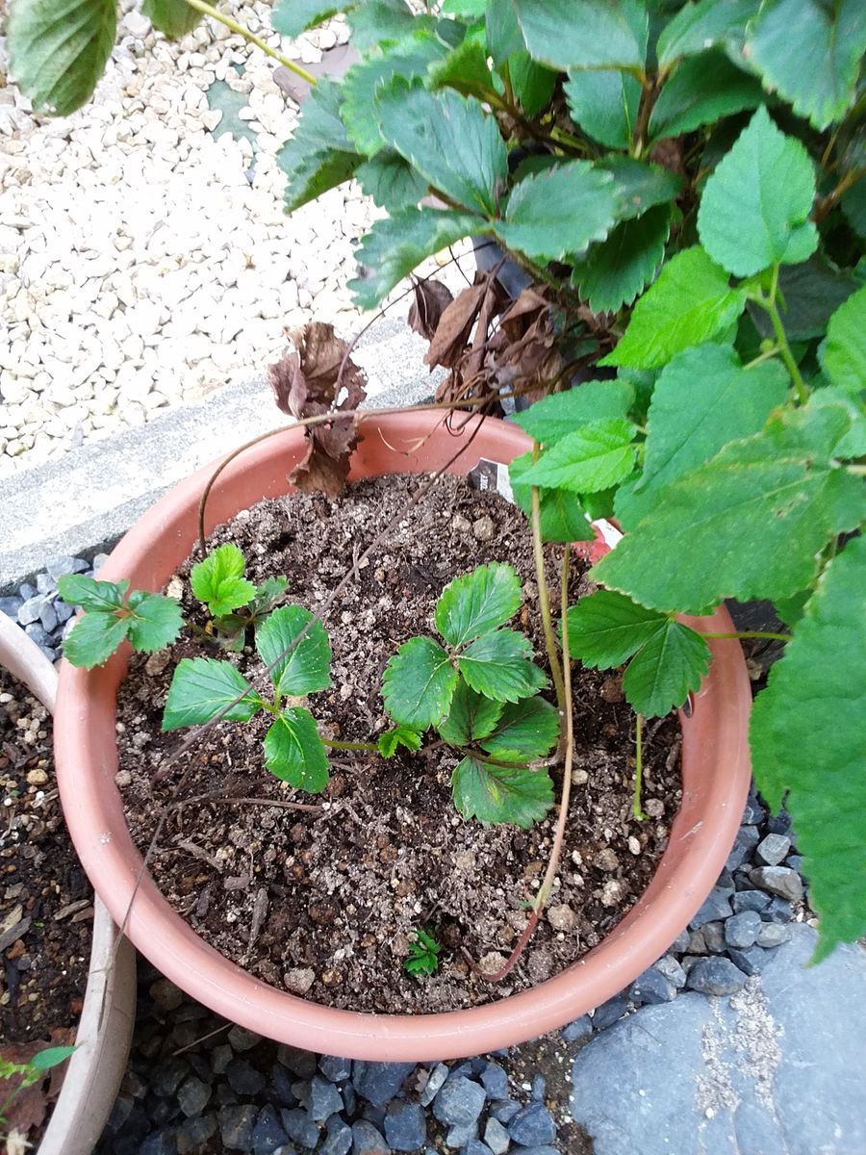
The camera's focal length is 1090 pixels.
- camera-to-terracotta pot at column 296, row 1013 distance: 17.7 inches
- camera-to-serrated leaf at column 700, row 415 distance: 14.2 inches
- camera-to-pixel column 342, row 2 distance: 17.3 inches
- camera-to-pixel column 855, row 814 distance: 12.0 inches
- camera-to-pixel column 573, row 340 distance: 19.3 inches
